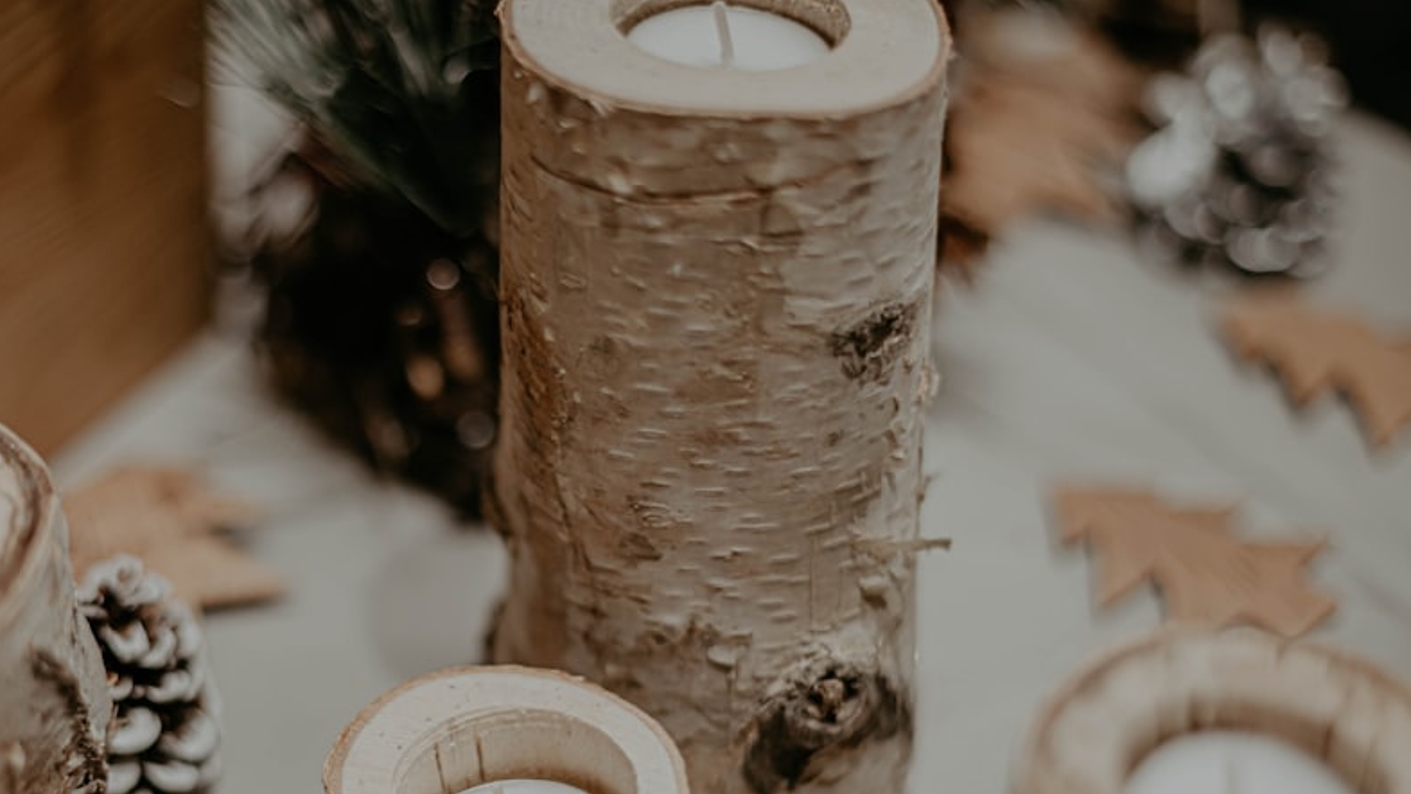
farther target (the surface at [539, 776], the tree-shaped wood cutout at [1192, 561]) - the tree-shaped wood cutout at [1192, 561]
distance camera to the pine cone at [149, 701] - 564 mm
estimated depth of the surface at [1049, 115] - 770 mm
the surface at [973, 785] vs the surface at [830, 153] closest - the surface at [830, 153]
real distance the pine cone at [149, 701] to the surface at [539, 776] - 79 mm
